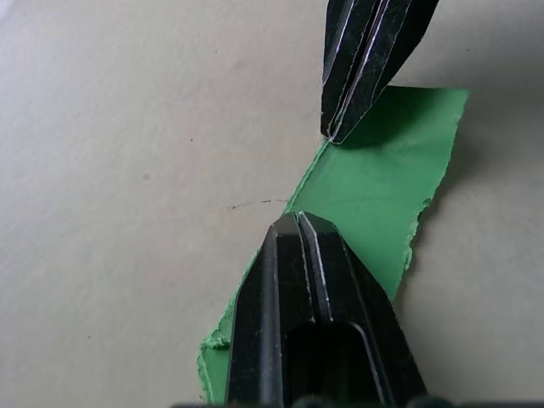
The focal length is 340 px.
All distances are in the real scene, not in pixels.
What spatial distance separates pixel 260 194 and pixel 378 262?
43 mm

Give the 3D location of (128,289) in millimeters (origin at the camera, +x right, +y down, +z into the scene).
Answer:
(-42, 25, 98)

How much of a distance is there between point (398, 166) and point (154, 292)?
0.289 feet

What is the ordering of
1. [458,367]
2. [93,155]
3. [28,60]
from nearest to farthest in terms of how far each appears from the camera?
1. [458,367]
2. [93,155]
3. [28,60]

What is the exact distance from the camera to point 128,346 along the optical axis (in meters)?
0.089

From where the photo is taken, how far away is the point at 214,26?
0.162m

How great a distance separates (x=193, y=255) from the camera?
10.2 centimetres

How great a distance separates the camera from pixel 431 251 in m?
0.099

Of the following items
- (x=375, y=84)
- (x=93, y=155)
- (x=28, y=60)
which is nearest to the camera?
(x=375, y=84)

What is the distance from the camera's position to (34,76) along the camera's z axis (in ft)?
0.484

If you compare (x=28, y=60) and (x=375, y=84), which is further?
(x=28, y=60)

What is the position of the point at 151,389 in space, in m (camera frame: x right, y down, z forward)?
(-0.030, 0.047, 0.083)

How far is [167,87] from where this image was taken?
143 mm

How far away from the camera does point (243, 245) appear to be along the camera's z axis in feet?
0.339

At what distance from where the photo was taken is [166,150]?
124mm

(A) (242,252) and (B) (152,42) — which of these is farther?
(B) (152,42)

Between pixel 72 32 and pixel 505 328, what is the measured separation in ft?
0.699

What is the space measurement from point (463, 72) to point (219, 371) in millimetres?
143

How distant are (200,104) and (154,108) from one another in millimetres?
19

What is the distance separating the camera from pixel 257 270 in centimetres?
7.0

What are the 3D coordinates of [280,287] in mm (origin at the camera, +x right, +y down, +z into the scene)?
(2, 16, 62)
